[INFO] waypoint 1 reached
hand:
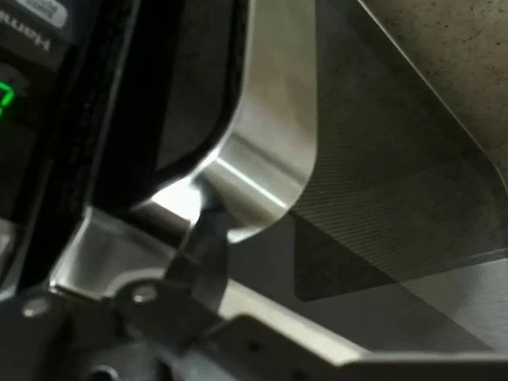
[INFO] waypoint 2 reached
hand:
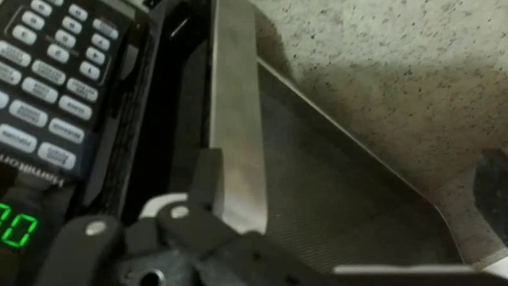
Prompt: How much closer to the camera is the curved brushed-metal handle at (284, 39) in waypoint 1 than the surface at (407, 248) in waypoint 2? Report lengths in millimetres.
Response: 264

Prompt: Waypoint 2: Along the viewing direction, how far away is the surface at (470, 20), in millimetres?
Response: 381

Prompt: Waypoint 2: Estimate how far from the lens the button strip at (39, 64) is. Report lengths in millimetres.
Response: 240

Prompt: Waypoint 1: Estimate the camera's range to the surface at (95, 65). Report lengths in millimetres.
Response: 183

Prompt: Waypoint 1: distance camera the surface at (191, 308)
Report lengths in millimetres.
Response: 108

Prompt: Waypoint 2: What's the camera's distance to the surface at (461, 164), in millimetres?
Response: 499

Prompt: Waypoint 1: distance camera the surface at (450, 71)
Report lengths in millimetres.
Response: 441

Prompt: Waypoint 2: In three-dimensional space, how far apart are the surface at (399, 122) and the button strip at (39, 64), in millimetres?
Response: 335

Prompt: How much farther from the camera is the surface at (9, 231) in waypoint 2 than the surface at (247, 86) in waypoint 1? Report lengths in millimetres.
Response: 28

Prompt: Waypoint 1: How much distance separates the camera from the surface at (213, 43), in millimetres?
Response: 177

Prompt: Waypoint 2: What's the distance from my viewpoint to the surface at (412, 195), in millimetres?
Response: 497

